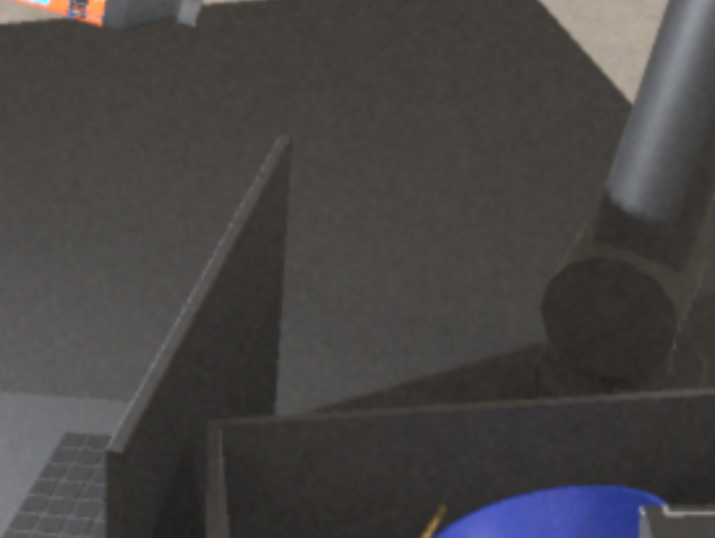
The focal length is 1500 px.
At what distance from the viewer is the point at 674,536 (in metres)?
0.53

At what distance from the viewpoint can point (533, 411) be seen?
0.79m

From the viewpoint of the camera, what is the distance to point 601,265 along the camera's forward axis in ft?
3.25

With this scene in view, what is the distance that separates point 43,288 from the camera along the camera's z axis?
127.4 centimetres

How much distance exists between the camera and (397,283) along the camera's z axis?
1.26 meters

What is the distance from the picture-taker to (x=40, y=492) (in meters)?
0.99
